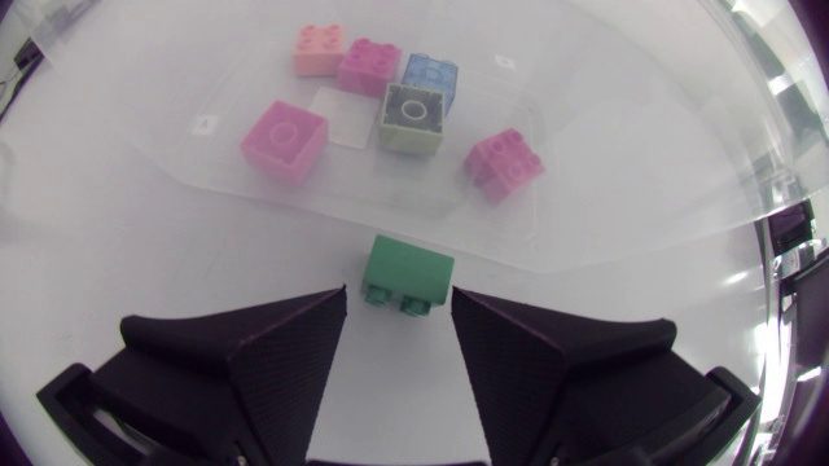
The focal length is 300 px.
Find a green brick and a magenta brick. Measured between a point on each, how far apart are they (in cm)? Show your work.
Green brick: pixel (407, 273), depth ≈ 10.6 cm
Magenta brick: pixel (520, 167), depth ≈ 15.8 cm
Difference across the image ≈ 8.2 cm
Depth difference = 15.8 - 10.6 = 5.2 cm
Total distance = sqrt(difference across the image^2 + depth difference^2) = sqrt(8.2^2 + 5.2^2) = 9.7 cm
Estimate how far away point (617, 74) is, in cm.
27.0
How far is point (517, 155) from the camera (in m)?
0.159
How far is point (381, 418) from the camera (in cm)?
11.0
